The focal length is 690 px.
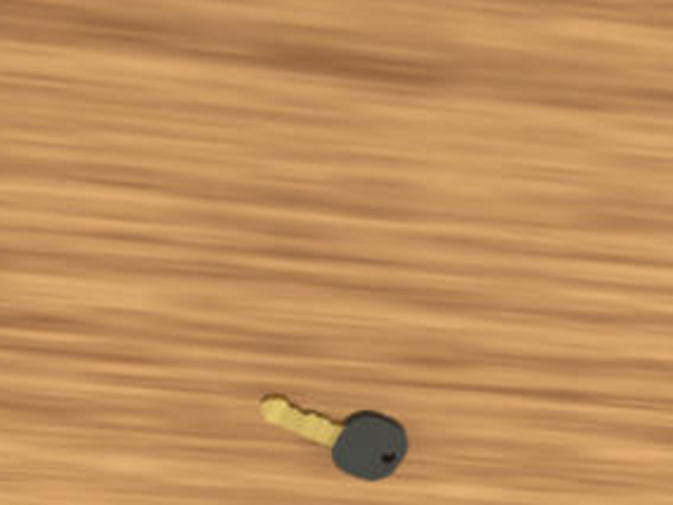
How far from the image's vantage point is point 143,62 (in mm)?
152

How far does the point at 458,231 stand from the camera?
16.9 cm

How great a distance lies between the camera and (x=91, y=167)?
6.22 inches

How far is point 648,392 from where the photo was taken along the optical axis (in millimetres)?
188

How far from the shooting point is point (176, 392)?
17.7 cm
